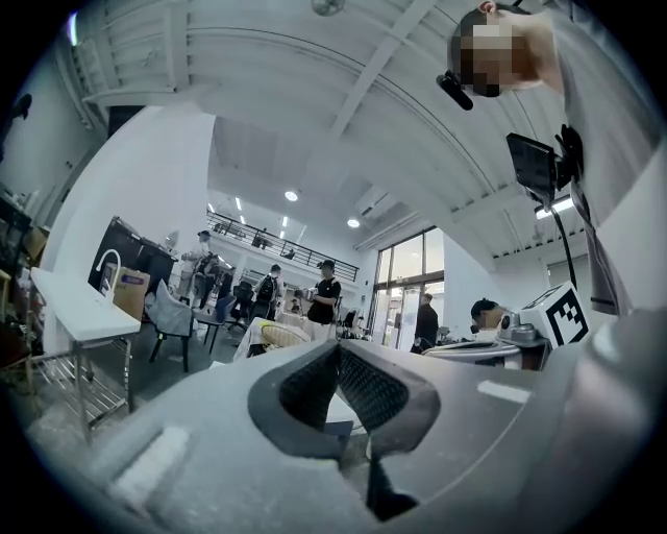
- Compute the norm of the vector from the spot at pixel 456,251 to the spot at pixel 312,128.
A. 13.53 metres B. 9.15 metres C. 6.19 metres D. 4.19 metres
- D.
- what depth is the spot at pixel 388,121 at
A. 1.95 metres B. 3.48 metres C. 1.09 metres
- C.
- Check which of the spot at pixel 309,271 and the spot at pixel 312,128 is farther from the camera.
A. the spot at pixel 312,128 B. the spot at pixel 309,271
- B.
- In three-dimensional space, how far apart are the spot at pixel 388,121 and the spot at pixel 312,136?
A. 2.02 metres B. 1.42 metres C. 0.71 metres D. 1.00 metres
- C.
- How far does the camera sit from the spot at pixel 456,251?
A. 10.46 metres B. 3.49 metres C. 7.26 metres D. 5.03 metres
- B.
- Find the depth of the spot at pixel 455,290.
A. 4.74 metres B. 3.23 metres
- B.
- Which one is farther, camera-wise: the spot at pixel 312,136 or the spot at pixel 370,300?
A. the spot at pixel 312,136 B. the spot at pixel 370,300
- B.
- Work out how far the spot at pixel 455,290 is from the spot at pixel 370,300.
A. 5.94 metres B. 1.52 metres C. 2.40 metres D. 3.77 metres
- D.
